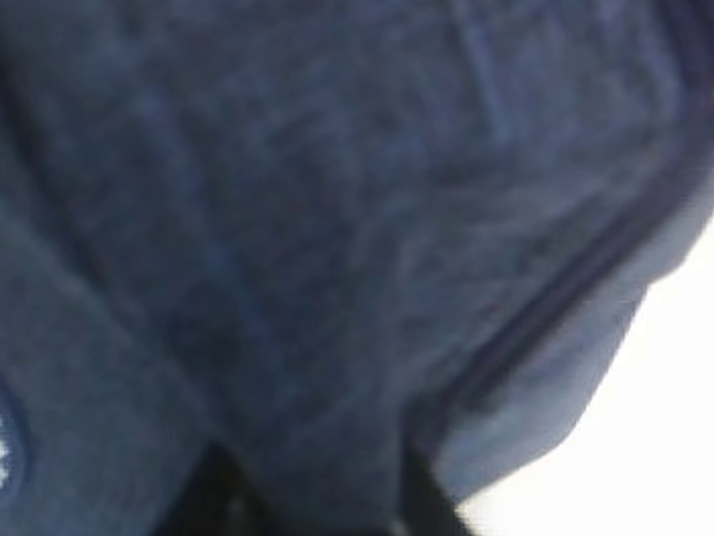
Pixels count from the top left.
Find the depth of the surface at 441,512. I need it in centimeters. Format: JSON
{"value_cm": 9.5}
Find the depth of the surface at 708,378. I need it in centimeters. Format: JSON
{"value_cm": 27.1}
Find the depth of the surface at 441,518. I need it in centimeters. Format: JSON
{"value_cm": 9.4}
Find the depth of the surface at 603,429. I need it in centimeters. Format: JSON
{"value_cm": 26.0}
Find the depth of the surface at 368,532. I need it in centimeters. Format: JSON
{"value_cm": 9.5}
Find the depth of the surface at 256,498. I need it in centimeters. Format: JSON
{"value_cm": 9.7}
